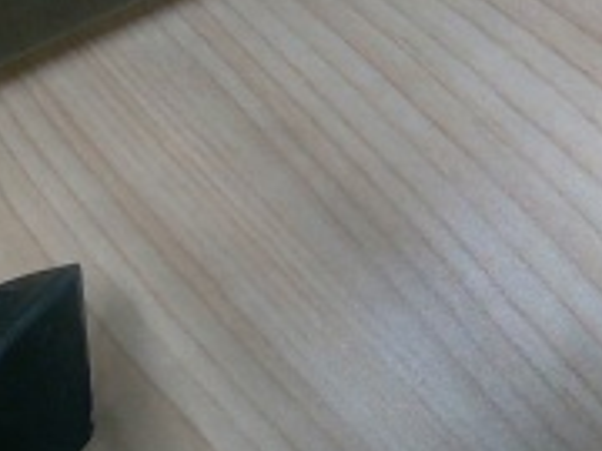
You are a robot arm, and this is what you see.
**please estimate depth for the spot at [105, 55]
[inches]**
about 5 inches

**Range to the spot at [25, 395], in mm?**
about 73 millimetres

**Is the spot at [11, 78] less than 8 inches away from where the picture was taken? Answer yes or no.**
yes

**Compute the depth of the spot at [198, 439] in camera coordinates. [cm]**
about 10 centimetres

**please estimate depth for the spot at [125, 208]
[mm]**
about 118 millimetres

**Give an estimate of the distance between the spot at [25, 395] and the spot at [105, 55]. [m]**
about 0.08 metres

